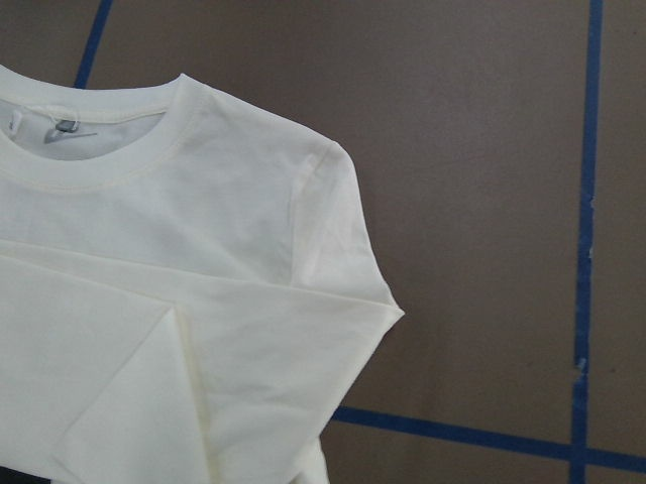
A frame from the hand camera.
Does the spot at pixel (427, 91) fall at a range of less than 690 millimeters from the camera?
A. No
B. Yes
B.
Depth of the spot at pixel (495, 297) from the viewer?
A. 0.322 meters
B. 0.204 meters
A.
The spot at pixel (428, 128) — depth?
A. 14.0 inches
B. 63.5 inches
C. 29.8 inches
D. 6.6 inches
A.
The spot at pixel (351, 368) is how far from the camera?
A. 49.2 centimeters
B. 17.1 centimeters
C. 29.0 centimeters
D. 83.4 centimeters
C.
